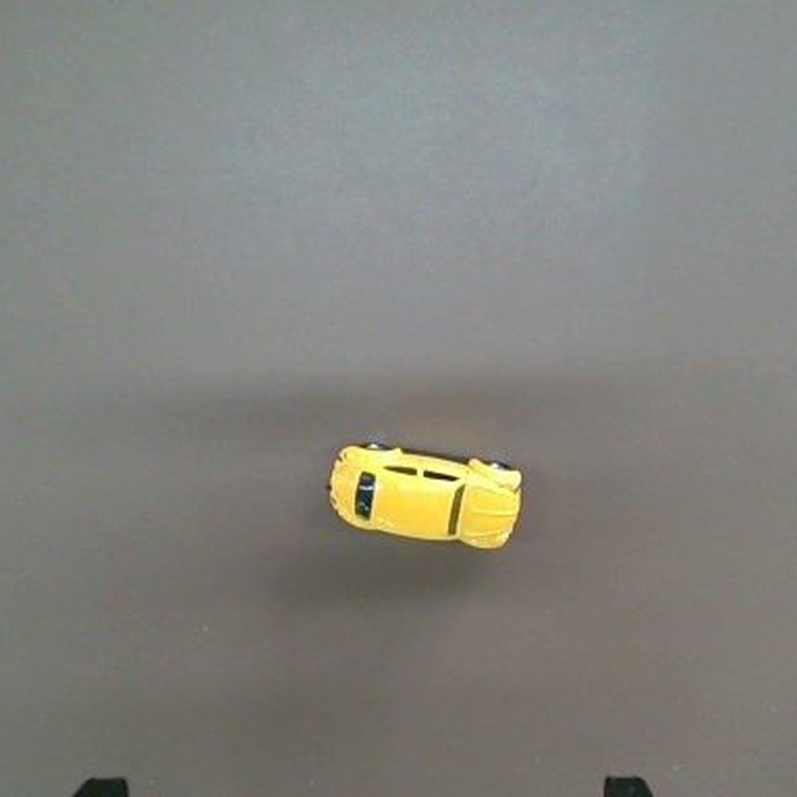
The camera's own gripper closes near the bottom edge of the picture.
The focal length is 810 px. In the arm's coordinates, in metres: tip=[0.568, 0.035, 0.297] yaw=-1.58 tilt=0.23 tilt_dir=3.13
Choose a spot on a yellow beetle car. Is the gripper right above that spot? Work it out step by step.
Yellow beetle car: at (393, 490)
Where the gripper would land: (400, 433)
Gap right in the image: about -0.004 m
Gap up in the image: about -0.022 m
Image right, in the arm's axes = (cos(yaw), sin(yaw)) = (cos(-1.58), sin(-1.58)) = (-0.009, -1.000)
Image up, in the arm's axes = (-sin(yaw), cos(yaw)) = (1.000, -0.009)
Move = gap right * image right + gap up * image up = -0.004 * (-0.009, -1.000) + (-0.022) * (1.000, -0.009) = (-0.022, 0.004) m
Goal = tip + move = (0.568, 0.035) + (-0.022, 0.004) = (0.546, 0.039) m
Distance to move = sqrt((-0.022)^2 + 0.004^2) = 0.022 m
Lined up (within 0.02 m)? 0.022 >= 0.02, so no
